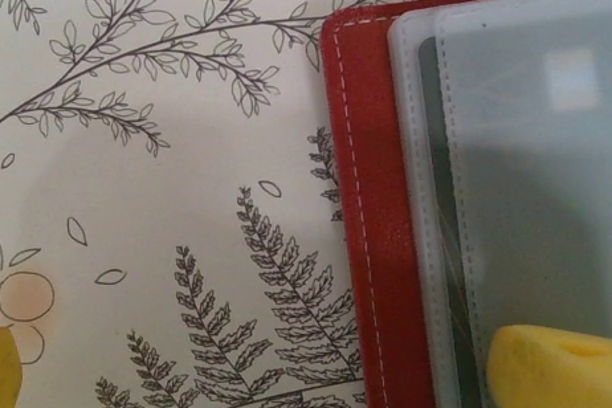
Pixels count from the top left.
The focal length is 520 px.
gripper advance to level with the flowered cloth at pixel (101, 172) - 2.9 centimeters
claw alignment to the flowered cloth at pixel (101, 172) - Left 3.7 centimeters / up 2.0 centimeters
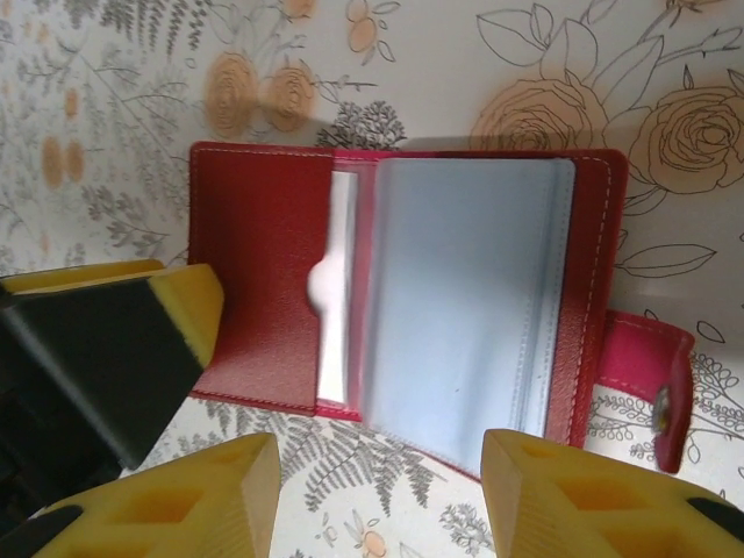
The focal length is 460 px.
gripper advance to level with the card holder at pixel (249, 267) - 9.4 centimeters
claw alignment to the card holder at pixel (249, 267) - Left 5.0 centimeters / up 0.0 centimeters
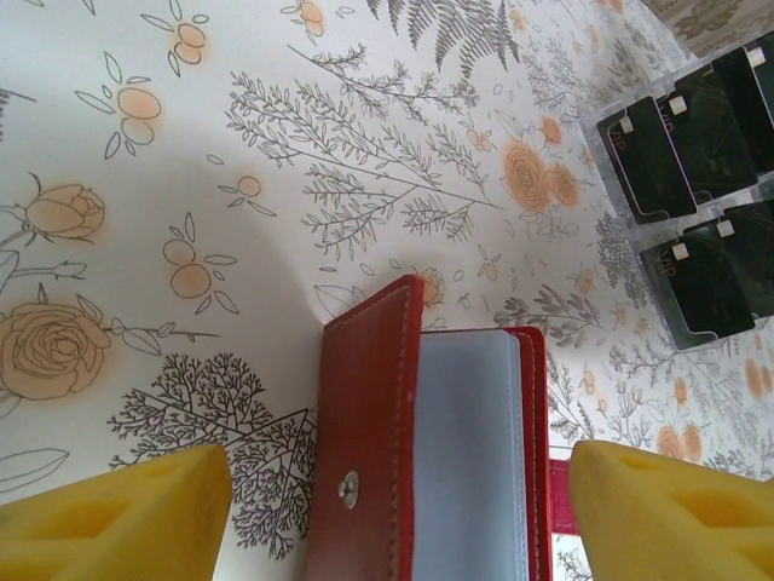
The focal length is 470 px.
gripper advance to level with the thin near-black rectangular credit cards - 27.0 centimeters
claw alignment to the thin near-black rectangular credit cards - Right 17.9 centimeters / up 1.1 centimeters
